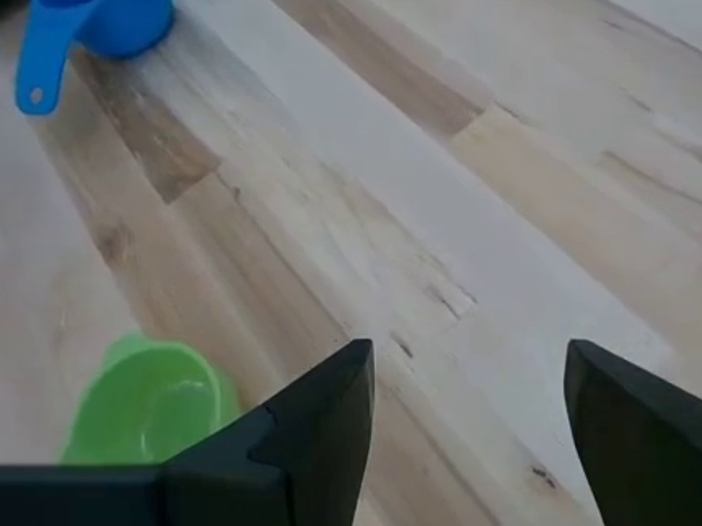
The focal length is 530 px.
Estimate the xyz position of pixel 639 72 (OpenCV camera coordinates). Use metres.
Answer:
(0.150, -0.100, 0.260)

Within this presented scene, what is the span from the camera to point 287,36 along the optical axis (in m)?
0.35

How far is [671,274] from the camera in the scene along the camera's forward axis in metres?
0.21

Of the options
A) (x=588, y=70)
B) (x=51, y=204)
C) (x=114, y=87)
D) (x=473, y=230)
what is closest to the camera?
(x=473, y=230)

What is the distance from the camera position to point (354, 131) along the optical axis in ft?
0.98

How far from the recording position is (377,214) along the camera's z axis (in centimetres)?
26.9

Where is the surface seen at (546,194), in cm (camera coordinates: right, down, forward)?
(9.4, -3.3, 24.4)

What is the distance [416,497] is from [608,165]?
17.4cm

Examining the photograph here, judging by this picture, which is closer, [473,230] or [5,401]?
[473,230]

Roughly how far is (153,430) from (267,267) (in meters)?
0.09

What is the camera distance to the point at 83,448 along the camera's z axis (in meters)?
0.23

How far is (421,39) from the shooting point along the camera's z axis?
316mm

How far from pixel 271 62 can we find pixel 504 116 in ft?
0.51

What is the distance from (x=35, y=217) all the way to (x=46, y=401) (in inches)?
4.77

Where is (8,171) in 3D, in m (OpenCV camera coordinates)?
(-0.216, -0.058, 0.369)

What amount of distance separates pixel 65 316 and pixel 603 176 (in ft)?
0.93

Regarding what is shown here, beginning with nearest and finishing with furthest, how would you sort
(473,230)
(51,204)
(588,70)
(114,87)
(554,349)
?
(554,349)
(473,230)
(588,70)
(51,204)
(114,87)

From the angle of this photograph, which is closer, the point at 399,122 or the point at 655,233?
the point at 655,233

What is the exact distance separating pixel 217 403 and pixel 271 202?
0.12 meters

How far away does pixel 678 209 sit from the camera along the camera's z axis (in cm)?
22.1

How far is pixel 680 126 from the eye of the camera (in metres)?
0.24

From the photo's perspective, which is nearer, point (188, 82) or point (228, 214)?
point (228, 214)

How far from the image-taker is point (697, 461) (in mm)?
58
